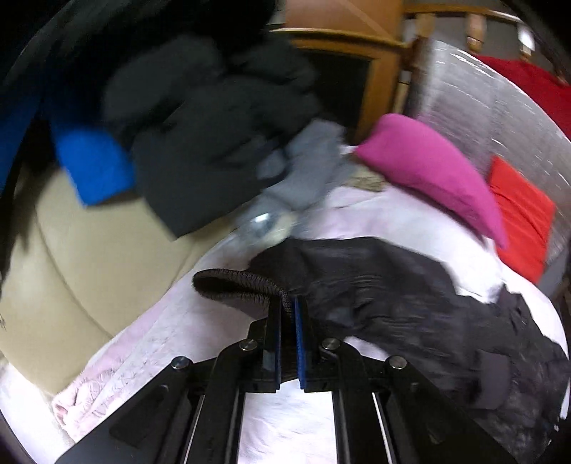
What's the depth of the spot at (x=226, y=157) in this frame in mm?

Somewhere near 229 millimeters.

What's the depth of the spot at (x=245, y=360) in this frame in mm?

Somewhere near 70 millimeters.

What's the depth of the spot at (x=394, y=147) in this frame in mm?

Somewhere near 369 millimeters.

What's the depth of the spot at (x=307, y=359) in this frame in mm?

Somewhere near 70 millimeters.

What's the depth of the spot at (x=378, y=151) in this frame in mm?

Somewhere near 382 millimeters.

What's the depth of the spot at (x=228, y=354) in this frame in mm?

Somewhere near 70 millimeters.

